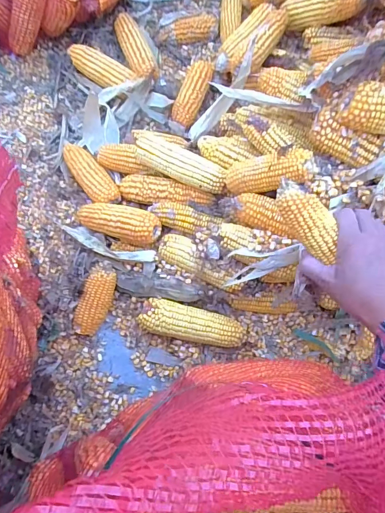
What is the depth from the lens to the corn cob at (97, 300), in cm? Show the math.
Opposite edges: (106, 268), (82, 335)
True size parallel to the image plane ~ 11.8 cm
Size in pixels = sqrt((106 - 82)**2 + (335 - 268)**2) = 71 px
Focal length ~ 360 px
Distance = focal length * true size / size in pixels = 360 * 11.8 / 71 = 59.8 cm
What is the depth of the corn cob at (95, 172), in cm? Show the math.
Opposite edges: (65, 143), (112, 203)
True size parallel to the image plane ~ 13.8 cm
Size in pixels = sqrt((112 - 65)**2 + (203 - 143)**2) = 76 px
Distance = focal length * true size / size in pixels = 360 * 13.8 / 76 = 65.4 cm
